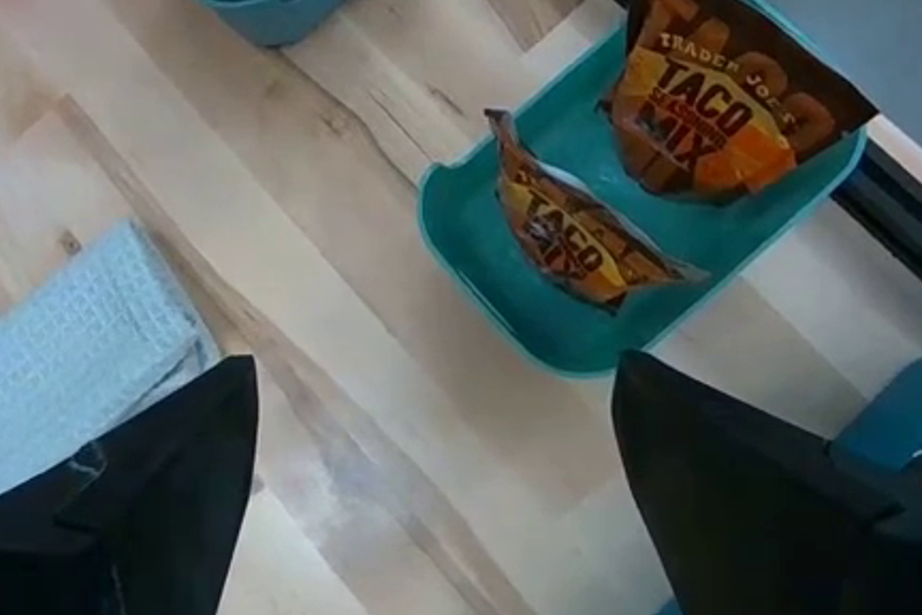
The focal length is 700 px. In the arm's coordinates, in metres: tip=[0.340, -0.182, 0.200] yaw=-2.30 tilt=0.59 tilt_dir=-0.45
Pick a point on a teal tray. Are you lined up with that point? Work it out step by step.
Teal tray: pixel (547, 321)
Going straight down, the gripper lands at: (493, 407)
Gap right in the picture: about 0.025 m
Gap up in the picture: about 0.038 m
Picture right, in the arm's axes = (cos(yaw), sin(yaw)) = (cos(-2.30), sin(-2.30)) = (-0.666, -0.746)
Picture up, in the arm's axes = (-sin(yaw), cos(yaw)) = (0.746, -0.666)
Move = gap right * picture right + gap up * picture up = 0.025 * (-0.666, -0.746) + 0.038 * (0.746, -0.666) = (0.012, -0.044) m
New position = tip + move = (0.340, -0.182) + (0.012, -0.044) = (0.352, -0.226) m
Distance to move = sqrt(0.012^2 + (-0.044)^2) = 0.046 m
Lined up (within 0.02 m)? 0.046 >= 0.02, so no
